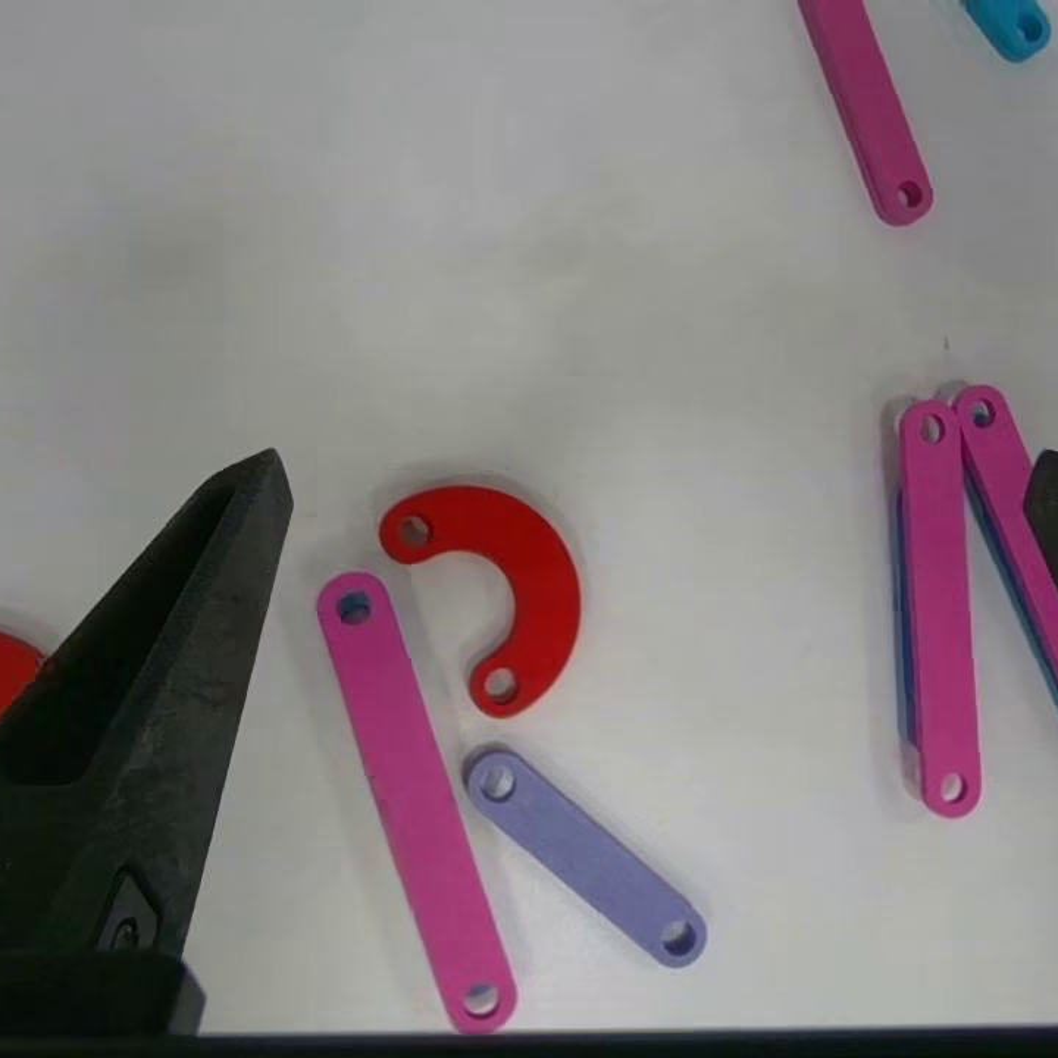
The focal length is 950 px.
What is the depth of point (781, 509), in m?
0.297
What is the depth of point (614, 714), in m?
0.280
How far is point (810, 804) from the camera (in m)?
0.293
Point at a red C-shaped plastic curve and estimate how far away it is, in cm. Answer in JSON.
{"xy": [472, 519], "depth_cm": 27.0}
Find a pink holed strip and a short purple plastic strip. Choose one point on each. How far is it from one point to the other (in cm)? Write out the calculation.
Pink holed strip: pixel (413, 791), depth: about 25.7 cm
Short purple plastic strip: pixel (517, 798), depth: about 26.7 cm
Offset across the image: about 2.8 cm
Depth offset = 26.7 - 25.7 = 1.0 cm
Straight-line distance = sqrt(offset across the image^2 + depth offset^2) = sqrt(2.8^2 + 1.0^2) = 3.0 cm
